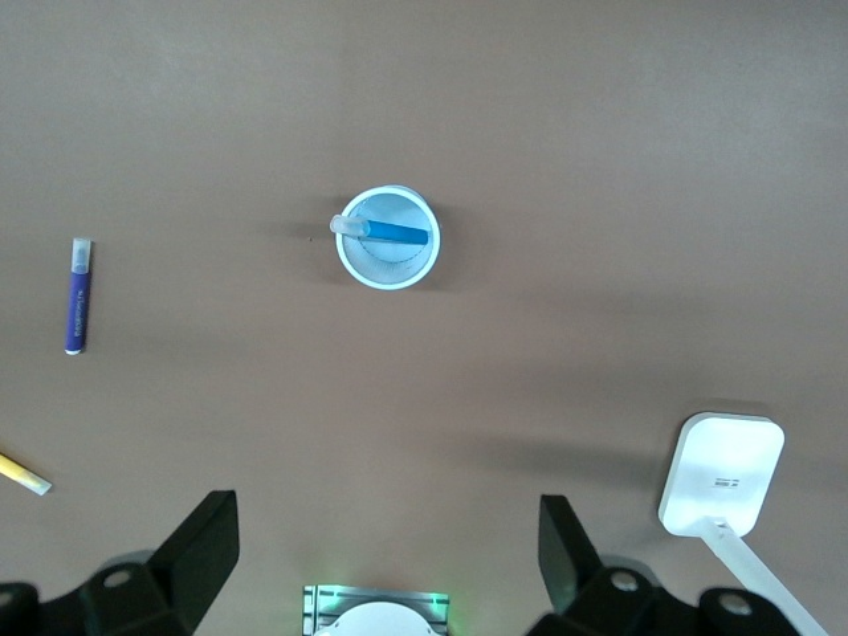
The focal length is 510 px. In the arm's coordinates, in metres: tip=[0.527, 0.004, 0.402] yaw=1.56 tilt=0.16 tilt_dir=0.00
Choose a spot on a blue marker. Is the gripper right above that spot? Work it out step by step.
Blue marker: at (394, 235)
Spot straight below the gripper: (412, 272)
Offset right in the picture ≈ -0.017 m
Offset up in the picture ≈ 0.047 m
Picture right, in the arm's axes = (cos(yaw), sin(yaw)) = (cos(1.56), sin(1.56)) = (0.011, 1.000)
Picture up, in the arm's axes = (-sin(yaw), cos(yaw)) = (-1.000, 0.011)
Move = offset right × picture right + offset up × picture up = -0.017 × (0.011, 1.000) + 0.047 × (-1.000, 0.011) = (-0.047, -0.016) m
New position = tip + move = (0.527, 0.004) + (-0.047, -0.016) = (0.480, -0.012) m
Distance to move = √((-0.047)² + (-0.016)²) = 0.050 m
Lined up (within 0.02 m)? 0.050 ≥ 0.02, so no
